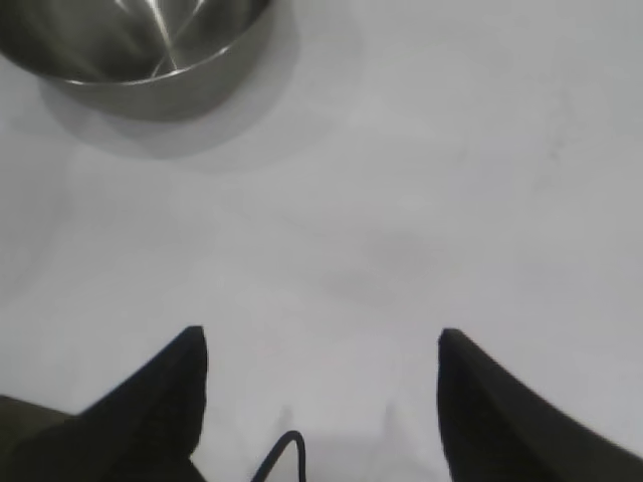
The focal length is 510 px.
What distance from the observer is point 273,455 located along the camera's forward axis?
0.22 meters

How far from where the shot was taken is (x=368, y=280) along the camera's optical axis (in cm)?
25.6

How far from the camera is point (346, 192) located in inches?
10.93

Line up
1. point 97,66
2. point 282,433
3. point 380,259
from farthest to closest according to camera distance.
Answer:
point 97,66 > point 380,259 > point 282,433

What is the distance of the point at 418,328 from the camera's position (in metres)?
0.25

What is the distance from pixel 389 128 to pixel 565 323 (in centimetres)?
13.8

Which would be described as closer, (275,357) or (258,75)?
(275,357)

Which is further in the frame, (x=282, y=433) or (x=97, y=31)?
(x=97, y=31)

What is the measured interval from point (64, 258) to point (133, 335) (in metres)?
0.06

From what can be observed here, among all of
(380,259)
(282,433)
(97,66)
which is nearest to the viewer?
(282,433)

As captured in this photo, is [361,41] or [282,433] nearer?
[282,433]

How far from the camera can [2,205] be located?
0.27 metres

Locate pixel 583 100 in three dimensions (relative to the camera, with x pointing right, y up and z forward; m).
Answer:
(0.151, 0.075, 0.304)

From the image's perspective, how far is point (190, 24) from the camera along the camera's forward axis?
0.33 meters

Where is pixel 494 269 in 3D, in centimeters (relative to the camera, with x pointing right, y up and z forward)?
(8.5, -2.0, 25.9)

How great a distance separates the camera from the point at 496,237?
0.27 meters

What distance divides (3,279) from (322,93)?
0.20m

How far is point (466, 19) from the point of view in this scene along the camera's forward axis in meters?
0.33

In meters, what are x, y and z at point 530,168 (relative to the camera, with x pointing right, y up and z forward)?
(0.113, 0.034, 0.284)

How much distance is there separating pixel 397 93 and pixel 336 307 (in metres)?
0.14

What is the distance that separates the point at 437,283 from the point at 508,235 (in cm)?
4.7

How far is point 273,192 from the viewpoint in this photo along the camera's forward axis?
27.8 cm

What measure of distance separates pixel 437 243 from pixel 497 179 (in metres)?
0.05
